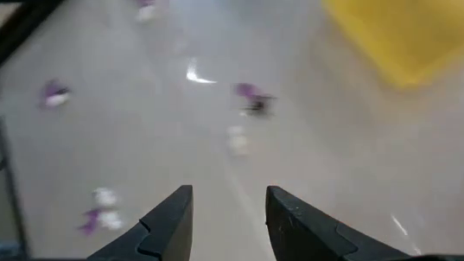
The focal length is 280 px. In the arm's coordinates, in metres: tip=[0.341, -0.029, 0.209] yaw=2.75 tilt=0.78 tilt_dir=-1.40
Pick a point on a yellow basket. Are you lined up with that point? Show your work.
Yellow basket: at (415, 35)
Going straight down, the gripper lands at: (312, 222)
Error right in the picture ~ 0.114 m
Error up in the picture ~ 0.176 m
Picture right, in the arm's axes = (cos(yaw), sin(yaw)) = (cos(2.75), sin(2.75)) = (-0.924, 0.382)
Picture up, in the arm's axes = (-sin(yaw), cos(yaw)) = (-0.382, -0.924)
Move = error right * picture right + error up * picture up = 0.114 * (-0.924, 0.382) + 0.176 * (-0.382, -0.924) = (-0.173, -0.119) m
Target = tip + move = (0.341, -0.029) + (-0.173, -0.119) = (0.168, -0.148) m
Distance to move = sqrt((-0.173)**2 + (-0.119)**2) = 0.210 m
Lined up (within 0.02 m)? 0.210 >= 0.02, so no
